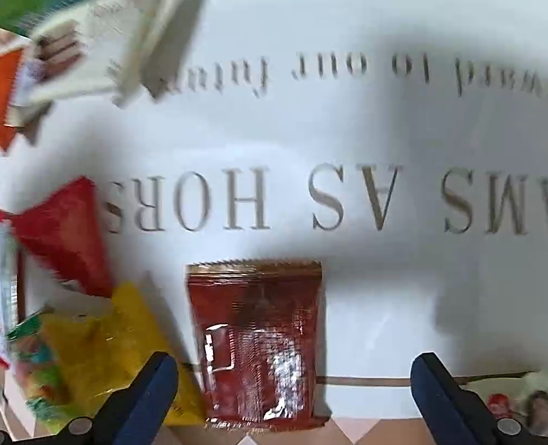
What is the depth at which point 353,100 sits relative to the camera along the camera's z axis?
0.480 ft

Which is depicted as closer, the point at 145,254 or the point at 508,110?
the point at 508,110

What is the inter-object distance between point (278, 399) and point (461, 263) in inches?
4.39

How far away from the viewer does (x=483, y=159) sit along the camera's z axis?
0.13m

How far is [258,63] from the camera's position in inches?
6.15

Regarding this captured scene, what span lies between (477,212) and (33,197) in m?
0.27

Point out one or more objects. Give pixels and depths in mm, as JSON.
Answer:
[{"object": "dark red packet", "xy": [263, 343], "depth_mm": 157}, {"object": "yellow packet", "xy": [105, 348], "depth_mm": 170}, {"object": "printed tablecloth", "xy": [405, 141], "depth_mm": 141}]

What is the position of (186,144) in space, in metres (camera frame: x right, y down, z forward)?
(-0.044, -0.040, 0.166)

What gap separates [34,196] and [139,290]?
0.11m

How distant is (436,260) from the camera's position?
0.14m

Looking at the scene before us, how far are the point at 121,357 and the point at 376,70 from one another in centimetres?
19.8

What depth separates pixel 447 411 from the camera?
7.4 cm

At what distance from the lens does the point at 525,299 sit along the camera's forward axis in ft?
0.42

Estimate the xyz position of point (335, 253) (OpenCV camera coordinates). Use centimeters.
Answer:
(2.7, 1.4, 15.0)

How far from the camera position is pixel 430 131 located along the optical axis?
5.43 inches

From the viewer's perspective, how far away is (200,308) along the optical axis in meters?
0.16
